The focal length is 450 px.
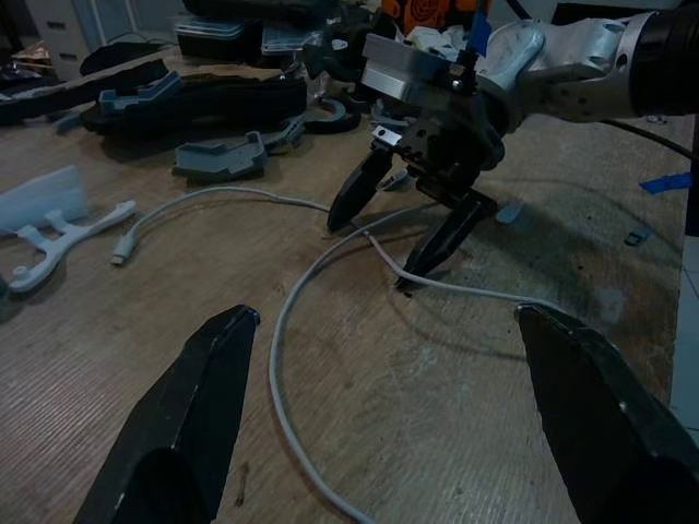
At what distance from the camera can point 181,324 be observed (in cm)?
27.3

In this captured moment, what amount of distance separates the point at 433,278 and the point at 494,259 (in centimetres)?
5.0

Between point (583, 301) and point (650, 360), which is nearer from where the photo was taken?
point (650, 360)

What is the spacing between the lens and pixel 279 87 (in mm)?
448

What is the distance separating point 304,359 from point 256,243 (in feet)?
0.371

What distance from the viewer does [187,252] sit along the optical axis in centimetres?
32.3

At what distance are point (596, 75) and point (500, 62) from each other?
6.0 cm

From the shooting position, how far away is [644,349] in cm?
25.8

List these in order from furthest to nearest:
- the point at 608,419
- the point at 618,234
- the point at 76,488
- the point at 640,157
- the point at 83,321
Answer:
1. the point at 640,157
2. the point at 618,234
3. the point at 83,321
4. the point at 76,488
5. the point at 608,419

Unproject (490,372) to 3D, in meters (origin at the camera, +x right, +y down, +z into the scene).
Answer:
(0.076, 0.062, 0.248)

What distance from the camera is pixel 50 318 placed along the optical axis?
27.5 cm

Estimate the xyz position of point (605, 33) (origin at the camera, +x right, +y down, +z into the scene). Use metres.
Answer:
(0.149, -0.135, 0.263)

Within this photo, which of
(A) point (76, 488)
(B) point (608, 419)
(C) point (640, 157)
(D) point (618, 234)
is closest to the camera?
(B) point (608, 419)

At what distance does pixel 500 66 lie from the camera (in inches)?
11.59

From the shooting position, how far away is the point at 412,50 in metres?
0.243

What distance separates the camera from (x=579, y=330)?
8.7 centimetres

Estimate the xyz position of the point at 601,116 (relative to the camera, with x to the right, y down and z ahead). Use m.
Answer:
(0.160, -0.094, 0.287)

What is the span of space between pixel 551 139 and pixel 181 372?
1.574 ft

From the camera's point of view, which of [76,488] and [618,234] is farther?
[618,234]

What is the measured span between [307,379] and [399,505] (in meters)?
0.080

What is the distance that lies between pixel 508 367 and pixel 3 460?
0.849 ft

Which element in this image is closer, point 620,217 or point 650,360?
point 650,360

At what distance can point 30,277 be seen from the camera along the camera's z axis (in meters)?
0.287
